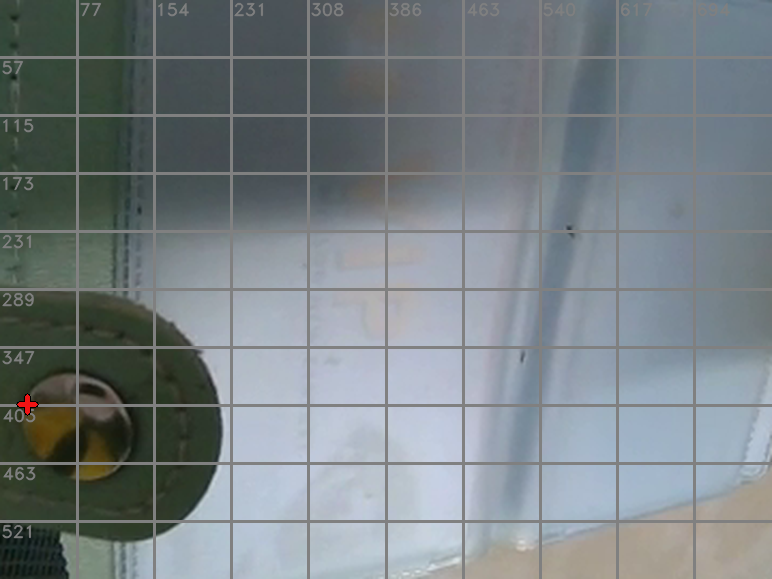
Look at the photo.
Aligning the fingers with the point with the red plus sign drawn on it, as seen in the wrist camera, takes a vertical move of 29 millimetres up.
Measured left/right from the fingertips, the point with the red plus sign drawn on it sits 33 millimetres to the left.
